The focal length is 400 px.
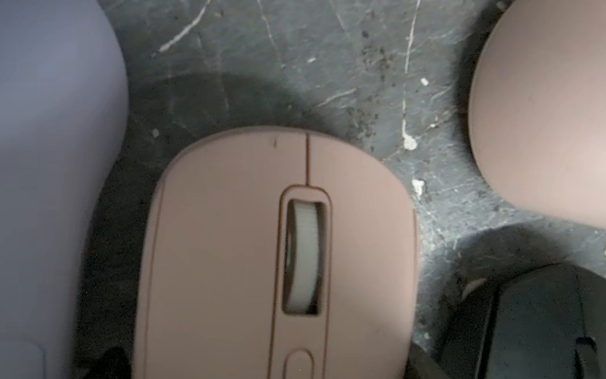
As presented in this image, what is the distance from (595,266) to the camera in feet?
0.455

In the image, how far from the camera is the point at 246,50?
0.290 ft

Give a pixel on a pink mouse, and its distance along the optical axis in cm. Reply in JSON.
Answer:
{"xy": [280, 302], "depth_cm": 7.2}

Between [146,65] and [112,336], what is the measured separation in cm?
6.1

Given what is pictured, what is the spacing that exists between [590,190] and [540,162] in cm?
1.3

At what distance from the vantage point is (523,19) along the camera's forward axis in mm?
94

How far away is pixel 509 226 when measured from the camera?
12.4 centimetres

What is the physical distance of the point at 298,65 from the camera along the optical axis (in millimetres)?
93

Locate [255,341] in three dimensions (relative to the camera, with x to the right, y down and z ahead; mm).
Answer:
(-9, 25, 72)

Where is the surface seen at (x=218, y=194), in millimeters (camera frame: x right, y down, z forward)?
(-16, 1, 71)

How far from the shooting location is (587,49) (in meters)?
0.087

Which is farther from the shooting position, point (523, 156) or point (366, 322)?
point (523, 156)

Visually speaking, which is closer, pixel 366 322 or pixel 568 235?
pixel 366 322

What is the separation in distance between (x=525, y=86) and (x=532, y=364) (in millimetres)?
64

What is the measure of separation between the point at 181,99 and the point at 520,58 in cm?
7.8

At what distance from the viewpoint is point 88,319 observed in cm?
9.1

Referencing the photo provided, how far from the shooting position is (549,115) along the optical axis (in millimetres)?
93

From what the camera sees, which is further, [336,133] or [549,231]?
[549,231]
